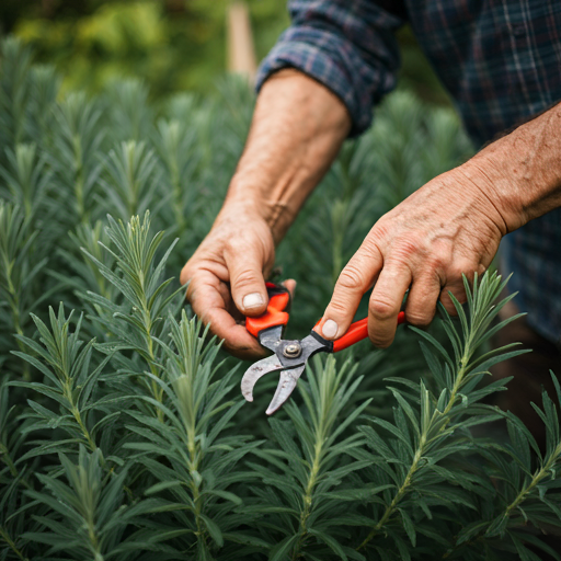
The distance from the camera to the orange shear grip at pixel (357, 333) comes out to 0.600 m.
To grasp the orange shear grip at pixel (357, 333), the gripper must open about 0.017 m.
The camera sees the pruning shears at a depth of 0.582 m.
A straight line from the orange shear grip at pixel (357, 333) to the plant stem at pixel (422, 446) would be 0.132 m long.
